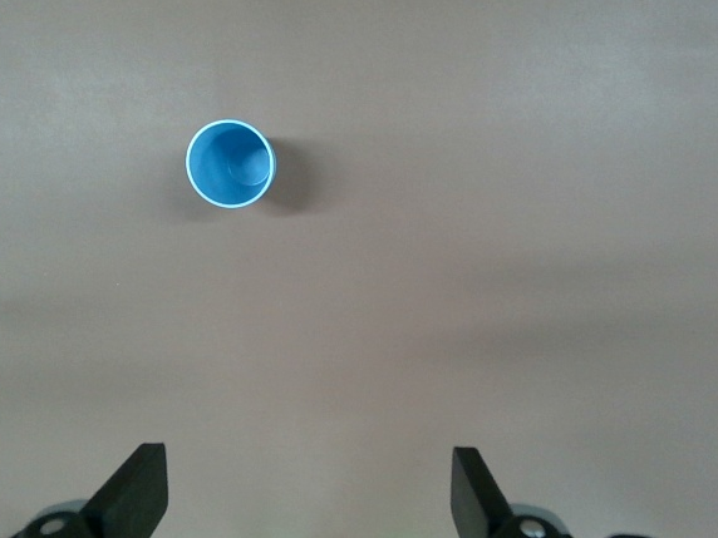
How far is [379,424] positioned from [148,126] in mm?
446

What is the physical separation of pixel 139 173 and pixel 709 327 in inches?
27.71

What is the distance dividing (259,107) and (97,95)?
0.572 feet

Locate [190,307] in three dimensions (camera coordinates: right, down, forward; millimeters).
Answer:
(-200, 46, 570)

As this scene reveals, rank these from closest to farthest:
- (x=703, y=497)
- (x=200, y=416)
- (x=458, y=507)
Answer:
(x=458, y=507), (x=200, y=416), (x=703, y=497)

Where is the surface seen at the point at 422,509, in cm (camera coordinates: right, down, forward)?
(8.5, 32.4, 64.4)

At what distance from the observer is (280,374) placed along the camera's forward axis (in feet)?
1.947

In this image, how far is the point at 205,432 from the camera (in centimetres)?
60.6

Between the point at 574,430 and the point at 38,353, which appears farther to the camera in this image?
the point at 574,430

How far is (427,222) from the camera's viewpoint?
1.840 ft

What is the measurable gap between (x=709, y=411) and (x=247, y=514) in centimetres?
61.9

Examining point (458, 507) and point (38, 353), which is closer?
point (458, 507)

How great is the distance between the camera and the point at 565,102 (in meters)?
0.539

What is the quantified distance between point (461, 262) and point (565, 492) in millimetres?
353

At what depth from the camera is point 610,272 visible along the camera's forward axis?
58.3 cm

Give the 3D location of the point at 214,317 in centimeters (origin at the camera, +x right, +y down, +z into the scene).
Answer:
(-17.3, 5.9, 57.4)

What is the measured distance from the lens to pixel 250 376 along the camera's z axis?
592mm

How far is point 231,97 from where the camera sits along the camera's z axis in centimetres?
52.2

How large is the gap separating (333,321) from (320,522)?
286 mm

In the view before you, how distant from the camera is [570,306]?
591mm

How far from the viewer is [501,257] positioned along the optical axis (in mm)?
574

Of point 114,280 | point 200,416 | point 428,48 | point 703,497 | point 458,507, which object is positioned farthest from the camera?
point 703,497
